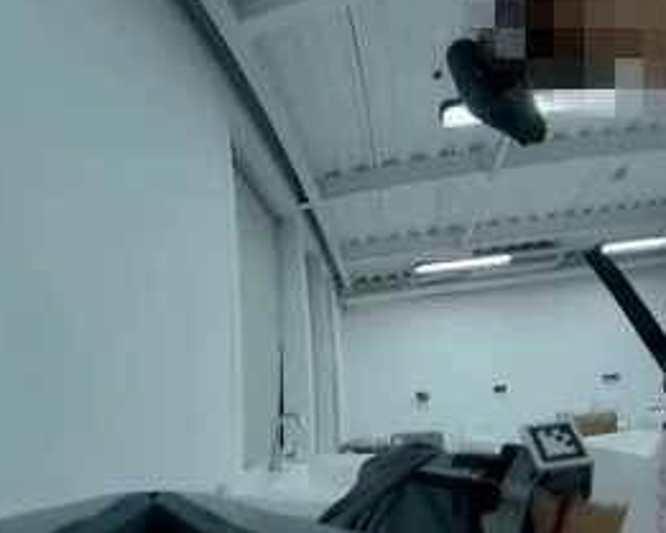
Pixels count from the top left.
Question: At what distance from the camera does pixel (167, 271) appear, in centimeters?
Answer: I'd say 92.0 cm.

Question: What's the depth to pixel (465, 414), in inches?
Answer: It's roughly 174.3 in from the lens.

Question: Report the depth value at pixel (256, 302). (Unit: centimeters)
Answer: I'd say 224.2 cm.

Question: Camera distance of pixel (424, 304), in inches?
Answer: It's 188.0 in away.

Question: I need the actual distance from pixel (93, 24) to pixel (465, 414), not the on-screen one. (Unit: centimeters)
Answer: Roughly 474.8 cm in a straight line.

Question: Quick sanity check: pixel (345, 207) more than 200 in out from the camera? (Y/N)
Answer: N.

